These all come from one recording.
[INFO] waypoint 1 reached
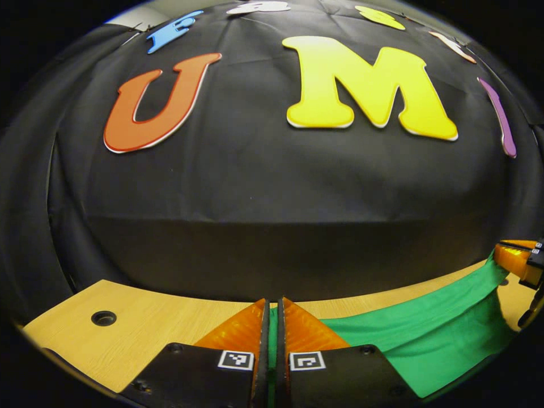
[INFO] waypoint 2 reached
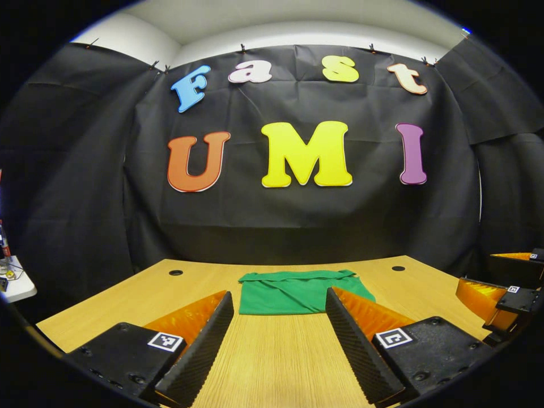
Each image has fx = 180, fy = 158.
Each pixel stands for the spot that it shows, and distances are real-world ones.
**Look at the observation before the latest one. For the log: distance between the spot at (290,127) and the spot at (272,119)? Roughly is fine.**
roughly 34 millimeters

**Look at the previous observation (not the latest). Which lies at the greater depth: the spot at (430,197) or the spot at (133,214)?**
the spot at (133,214)

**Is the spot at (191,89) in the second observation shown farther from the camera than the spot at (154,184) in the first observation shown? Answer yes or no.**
yes

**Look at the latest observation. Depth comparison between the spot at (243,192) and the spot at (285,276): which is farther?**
the spot at (243,192)

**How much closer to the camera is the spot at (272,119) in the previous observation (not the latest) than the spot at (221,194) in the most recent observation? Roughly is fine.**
461 millimeters

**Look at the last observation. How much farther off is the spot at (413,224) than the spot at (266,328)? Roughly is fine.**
roughly 287 millimeters

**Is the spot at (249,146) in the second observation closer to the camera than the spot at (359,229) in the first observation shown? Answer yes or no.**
no

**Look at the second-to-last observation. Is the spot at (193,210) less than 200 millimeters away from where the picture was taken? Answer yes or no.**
no

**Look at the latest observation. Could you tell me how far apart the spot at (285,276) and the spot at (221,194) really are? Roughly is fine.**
roughly 433 millimeters

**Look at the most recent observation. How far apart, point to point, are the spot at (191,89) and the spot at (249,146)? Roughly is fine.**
roughly 559 millimeters

